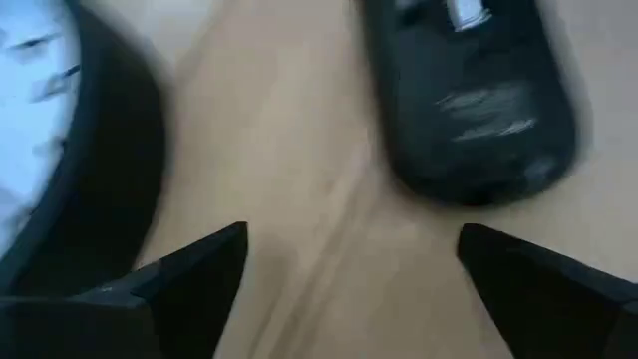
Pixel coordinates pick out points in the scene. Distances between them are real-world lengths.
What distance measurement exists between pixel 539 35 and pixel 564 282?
9.2 centimetres

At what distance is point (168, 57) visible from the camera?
172mm

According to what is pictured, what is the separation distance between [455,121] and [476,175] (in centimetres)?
2.0

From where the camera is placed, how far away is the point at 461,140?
0.356 ft

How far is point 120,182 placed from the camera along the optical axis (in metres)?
0.130

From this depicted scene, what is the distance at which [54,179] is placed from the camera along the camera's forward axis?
110 millimetres

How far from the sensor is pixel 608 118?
122 mm

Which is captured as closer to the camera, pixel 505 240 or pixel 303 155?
pixel 505 240

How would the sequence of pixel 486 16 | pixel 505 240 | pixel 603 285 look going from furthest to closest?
pixel 486 16
pixel 505 240
pixel 603 285

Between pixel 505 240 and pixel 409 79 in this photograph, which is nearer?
pixel 505 240

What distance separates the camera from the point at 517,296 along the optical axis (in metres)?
0.079

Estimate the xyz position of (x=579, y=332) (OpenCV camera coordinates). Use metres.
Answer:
(0.050, 0.029, 0.062)

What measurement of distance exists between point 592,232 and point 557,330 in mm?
64

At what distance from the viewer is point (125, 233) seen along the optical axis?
13.4 cm

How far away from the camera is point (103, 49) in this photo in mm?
132

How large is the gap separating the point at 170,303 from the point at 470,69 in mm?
115

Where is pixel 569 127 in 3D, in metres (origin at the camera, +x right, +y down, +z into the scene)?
(0.083, -0.018, 0.106)
